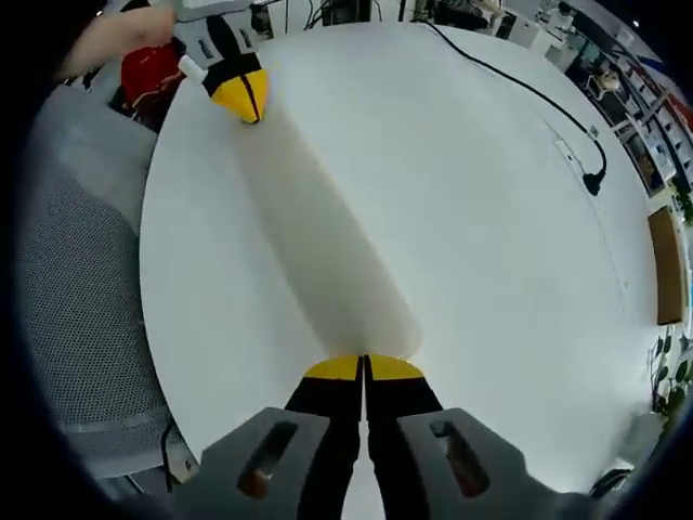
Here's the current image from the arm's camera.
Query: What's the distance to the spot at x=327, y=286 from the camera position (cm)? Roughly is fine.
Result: It's about 16 cm away.
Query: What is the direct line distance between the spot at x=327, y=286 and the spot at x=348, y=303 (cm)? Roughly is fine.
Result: Looks like 2 cm.
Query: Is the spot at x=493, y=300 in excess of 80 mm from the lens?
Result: yep
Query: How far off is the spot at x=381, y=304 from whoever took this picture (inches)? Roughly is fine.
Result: Roughly 6 in from the viewpoint.
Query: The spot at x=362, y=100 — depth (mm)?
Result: Its depth is about 222 mm.
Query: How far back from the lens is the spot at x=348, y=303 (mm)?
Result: The depth is 161 mm.
